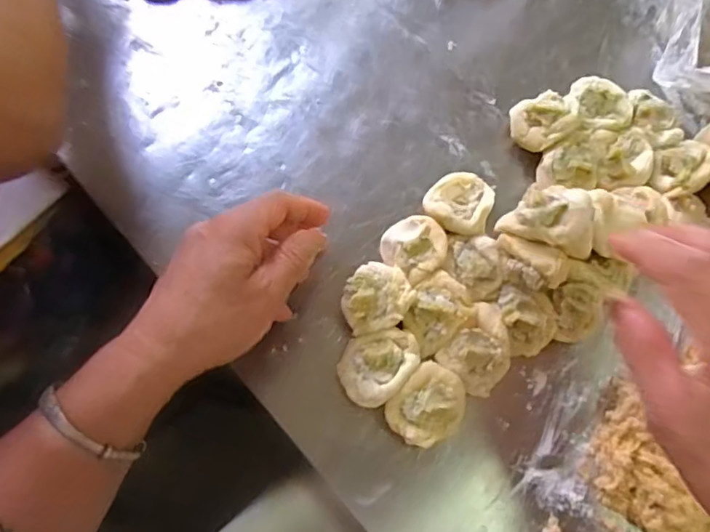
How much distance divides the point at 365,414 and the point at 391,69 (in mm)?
283

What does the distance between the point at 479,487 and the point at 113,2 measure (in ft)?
1.629

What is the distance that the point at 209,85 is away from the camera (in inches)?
18.84

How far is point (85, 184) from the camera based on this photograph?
45.2 centimetres

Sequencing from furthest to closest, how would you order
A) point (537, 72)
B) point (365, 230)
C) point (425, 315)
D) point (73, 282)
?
point (73, 282), point (537, 72), point (365, 230), point (425, 315)

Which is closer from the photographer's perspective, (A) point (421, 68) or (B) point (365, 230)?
(B) point (365, 230)

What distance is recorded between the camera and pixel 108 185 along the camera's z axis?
44.5cm

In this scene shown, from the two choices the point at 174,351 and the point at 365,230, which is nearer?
the point at 174,351

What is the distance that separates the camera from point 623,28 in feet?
1.630

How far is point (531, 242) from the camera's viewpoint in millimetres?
385

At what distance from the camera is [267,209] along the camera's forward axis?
13.73 inches

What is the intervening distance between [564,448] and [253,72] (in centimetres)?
37.8

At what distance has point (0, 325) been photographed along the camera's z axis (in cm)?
50.5

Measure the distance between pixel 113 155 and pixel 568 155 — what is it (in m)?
0.351

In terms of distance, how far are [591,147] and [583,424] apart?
204 mm

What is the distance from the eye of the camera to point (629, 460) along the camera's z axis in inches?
14.49

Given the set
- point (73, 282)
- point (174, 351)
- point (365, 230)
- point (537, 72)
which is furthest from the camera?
point (73, 282)

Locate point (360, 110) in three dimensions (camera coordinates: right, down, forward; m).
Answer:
(0.004, -0.128, 0.467)

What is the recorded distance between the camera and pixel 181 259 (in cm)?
32.9

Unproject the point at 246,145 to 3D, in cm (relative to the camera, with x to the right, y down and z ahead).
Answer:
(-8.7, -9.7, 45.9)

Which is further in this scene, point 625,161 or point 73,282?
point 73,282

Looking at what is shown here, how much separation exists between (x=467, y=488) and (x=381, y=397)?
85mm

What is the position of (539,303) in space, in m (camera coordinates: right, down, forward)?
(0.127, 0.026, 0.394)
